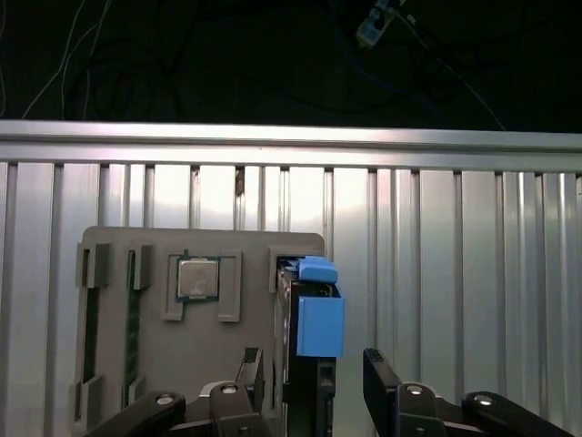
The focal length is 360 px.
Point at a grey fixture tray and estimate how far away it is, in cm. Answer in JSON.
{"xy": [246, 245], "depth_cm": 31.0}
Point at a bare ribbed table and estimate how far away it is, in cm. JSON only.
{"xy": [455, 273], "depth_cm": 32.6}
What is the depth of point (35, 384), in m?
0.304
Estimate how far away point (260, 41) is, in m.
1.151
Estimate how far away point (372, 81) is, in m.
1.168
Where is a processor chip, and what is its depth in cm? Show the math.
Pixel: (196, 279)
Edge pixels: (177, 279), (218, 279)
Apparent span = 218 − 177 = 41 px
Physical span ≈ 3.3 cm
Distance = focal length × physical span ÷ apparent span = 360 × 3.3 ÷ 41 = 29.0 cm
